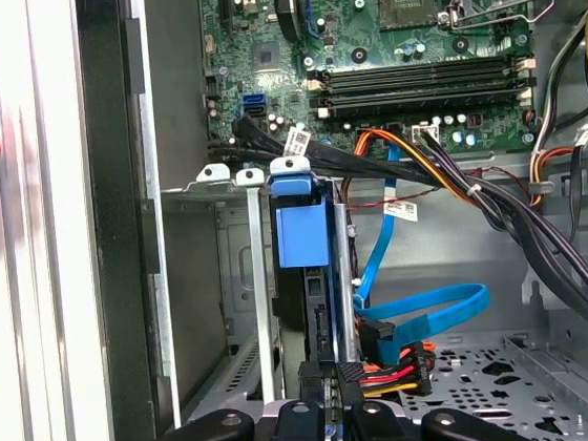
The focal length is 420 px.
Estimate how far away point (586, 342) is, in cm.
26.6
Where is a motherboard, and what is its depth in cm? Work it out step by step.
Position in the image: (331, 50)
Opposite edges: (205, 58), (531, 58)
Size in pixels = 531 - 205 = 326 px
Physical size ≈ 24.0 cm
Distance = focal length × physical size / size in pixels = 420 × 24.0 / 326 = 30.9 cm
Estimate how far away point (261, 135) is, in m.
0.262
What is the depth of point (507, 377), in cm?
26.5
